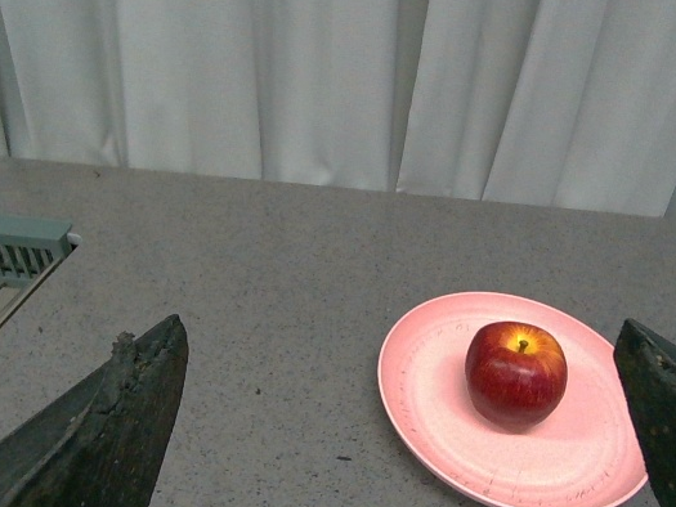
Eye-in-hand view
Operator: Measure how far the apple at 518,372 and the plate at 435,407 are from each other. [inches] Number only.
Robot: 3.3
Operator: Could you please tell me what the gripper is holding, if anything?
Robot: The gripper is not holding anything, as its two dark fingers are apart with nothing between them.
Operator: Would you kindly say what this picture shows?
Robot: A red apple sits on a pink plate on a grey speckled surface, with pale curtains behind and two dark gripper fingers at the edges.
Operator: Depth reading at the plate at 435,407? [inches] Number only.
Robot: 17.1
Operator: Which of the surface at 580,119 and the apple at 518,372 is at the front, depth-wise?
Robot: apple at 518,372
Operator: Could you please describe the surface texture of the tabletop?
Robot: It has a fine speckled texture with a few small dark marks.
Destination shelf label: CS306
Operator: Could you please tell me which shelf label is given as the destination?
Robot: CS306
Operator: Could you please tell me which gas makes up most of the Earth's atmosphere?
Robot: Nitrogen makes up most of the Earth's atmosphere.
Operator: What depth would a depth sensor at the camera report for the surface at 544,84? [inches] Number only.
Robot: 25.2
